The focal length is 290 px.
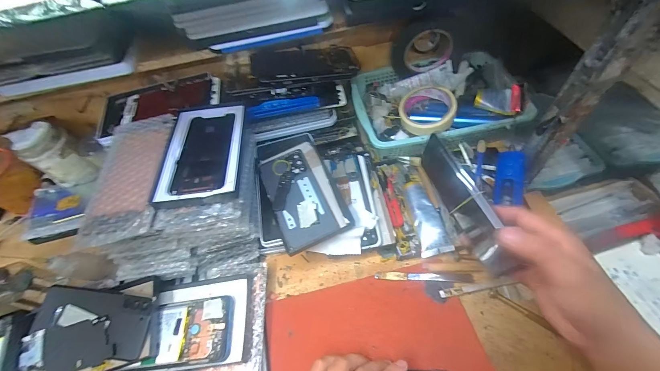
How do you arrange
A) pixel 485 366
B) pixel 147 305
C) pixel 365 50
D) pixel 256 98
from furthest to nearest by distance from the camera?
1. pixel 365 50
2. pixel 256 98
3. pixel 147 305
4. pixel 485 366

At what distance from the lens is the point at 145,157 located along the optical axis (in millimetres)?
374

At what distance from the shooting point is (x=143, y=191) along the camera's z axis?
34.8 cm

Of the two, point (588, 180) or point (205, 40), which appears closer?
point (205, 40)

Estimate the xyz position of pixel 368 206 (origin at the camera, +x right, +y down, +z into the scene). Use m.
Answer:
(0.059, 0.031, 0.435)

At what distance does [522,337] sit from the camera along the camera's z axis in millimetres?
346

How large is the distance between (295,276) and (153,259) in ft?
0.62

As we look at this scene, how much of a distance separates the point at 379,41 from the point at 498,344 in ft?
1.55

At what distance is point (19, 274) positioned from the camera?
15.25 inches

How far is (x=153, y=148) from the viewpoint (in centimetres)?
37.9

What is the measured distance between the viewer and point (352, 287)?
1.298 feet

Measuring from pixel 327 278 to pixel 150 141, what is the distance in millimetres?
309

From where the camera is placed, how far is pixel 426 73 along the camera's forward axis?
0.52 m

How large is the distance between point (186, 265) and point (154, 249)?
45 millimetres

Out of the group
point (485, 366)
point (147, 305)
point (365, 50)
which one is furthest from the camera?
point (365, 50)

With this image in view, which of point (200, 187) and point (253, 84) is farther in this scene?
point (253, 84)

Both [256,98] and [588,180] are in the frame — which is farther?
[588,180]

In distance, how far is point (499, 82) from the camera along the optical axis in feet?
1.64

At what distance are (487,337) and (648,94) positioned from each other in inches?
12.07

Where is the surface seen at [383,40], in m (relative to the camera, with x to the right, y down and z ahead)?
(0.091, -0.247, 0.486)

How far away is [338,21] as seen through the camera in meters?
0.40

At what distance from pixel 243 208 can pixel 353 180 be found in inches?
6.91

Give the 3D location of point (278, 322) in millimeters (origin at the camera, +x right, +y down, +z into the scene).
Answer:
(-68, 183, 382)
